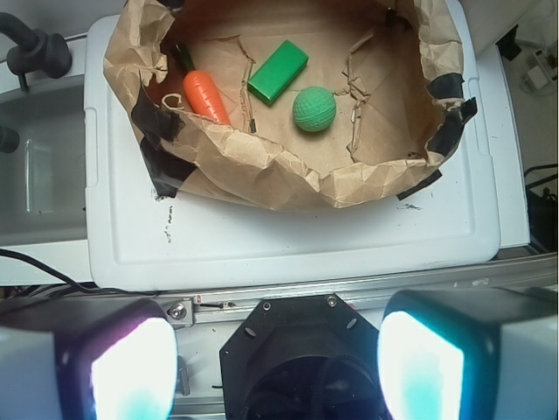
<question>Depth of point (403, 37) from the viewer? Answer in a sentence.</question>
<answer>Point (403, 37) sits 26.6 centimetres from the camera.</answer>
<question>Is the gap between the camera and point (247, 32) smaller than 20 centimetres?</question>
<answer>No</answer>
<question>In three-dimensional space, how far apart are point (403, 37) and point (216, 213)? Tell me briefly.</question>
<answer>Straight-line distance, point (403, 37) to point (216, 213): 25.1 centimetres.</answer>
